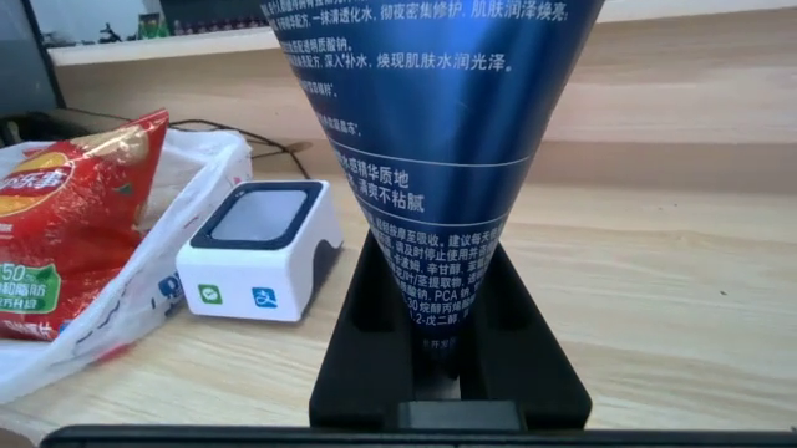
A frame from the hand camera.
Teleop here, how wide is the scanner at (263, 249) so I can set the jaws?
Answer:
5 in
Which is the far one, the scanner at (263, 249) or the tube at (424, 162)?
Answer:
The scanner
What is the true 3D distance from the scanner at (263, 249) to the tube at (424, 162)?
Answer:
10 in
